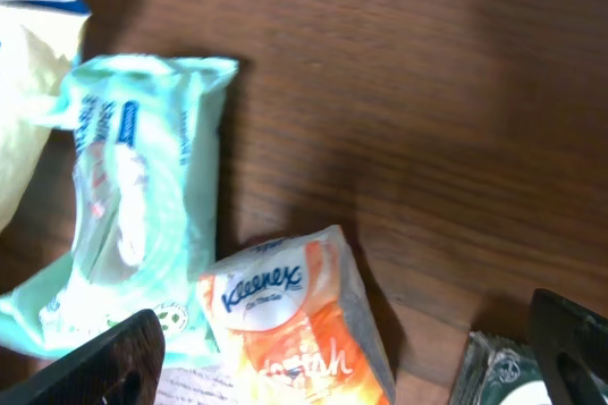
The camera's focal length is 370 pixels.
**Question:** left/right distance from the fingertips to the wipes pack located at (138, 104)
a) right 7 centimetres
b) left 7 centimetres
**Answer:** b

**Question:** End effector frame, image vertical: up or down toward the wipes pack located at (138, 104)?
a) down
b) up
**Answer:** b

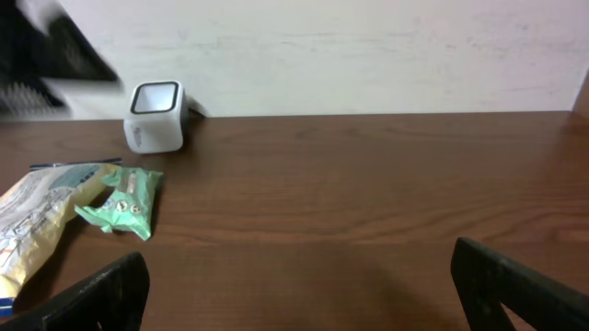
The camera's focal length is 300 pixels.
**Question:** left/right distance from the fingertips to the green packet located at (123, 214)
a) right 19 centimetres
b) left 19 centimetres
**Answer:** b

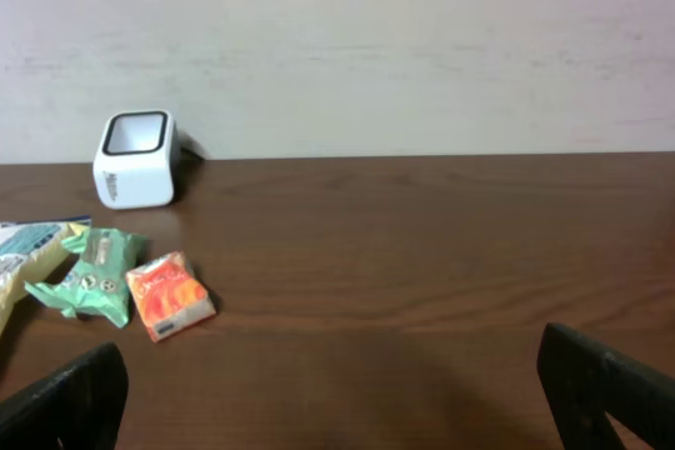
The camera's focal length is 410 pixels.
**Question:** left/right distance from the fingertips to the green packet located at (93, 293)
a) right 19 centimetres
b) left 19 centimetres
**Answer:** b

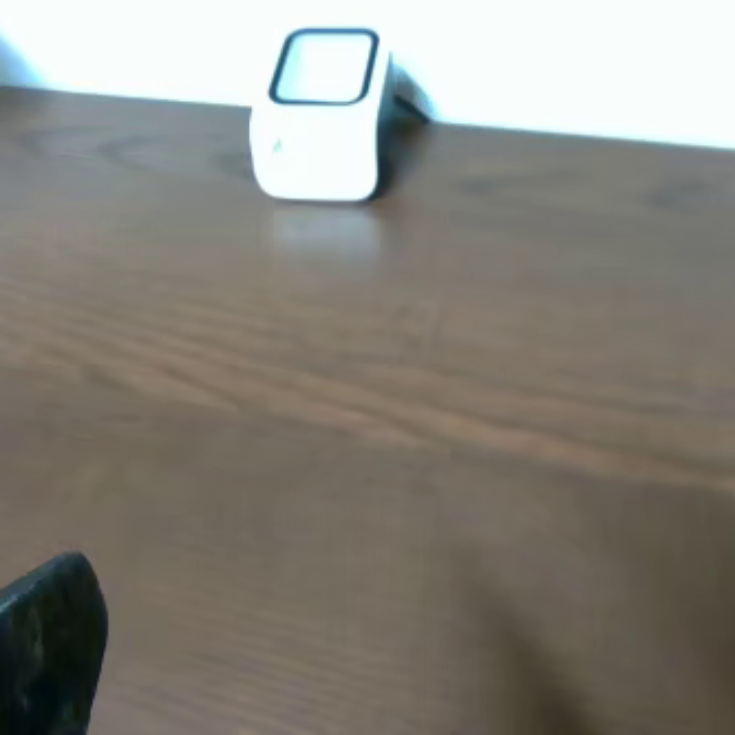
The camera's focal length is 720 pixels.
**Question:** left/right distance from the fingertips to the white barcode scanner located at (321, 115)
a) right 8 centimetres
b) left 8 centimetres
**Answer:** b

